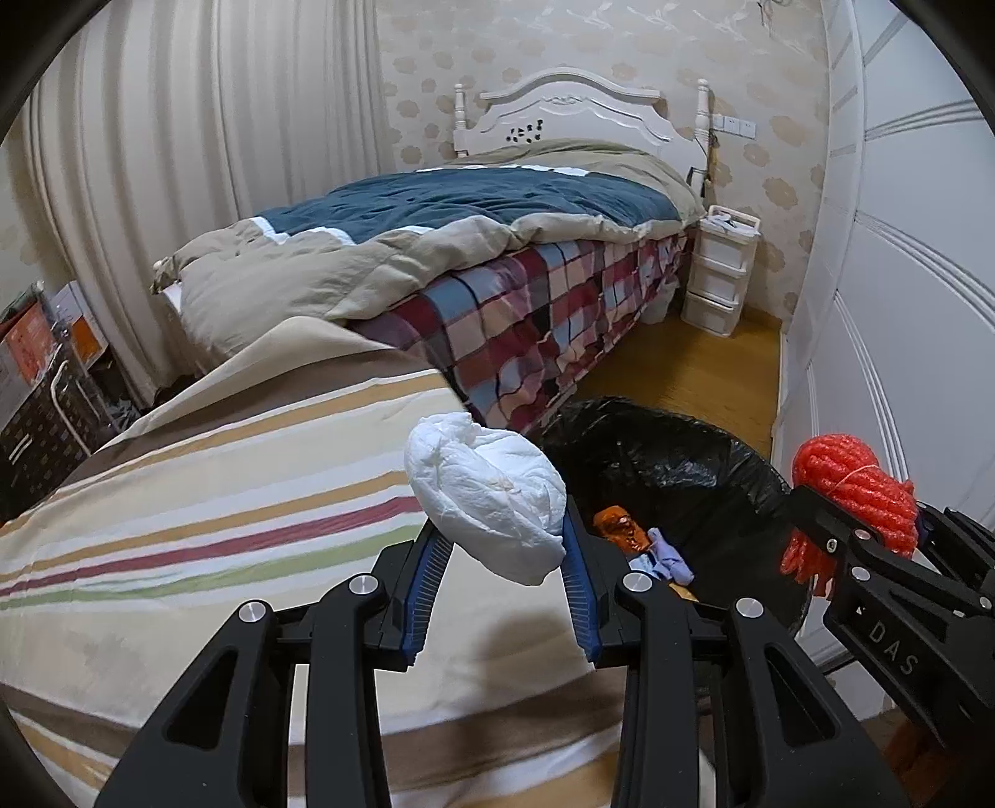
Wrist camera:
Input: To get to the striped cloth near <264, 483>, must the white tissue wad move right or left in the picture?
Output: Left
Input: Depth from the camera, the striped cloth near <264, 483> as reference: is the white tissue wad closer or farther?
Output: Closer
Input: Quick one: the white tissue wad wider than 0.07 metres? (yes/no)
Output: No
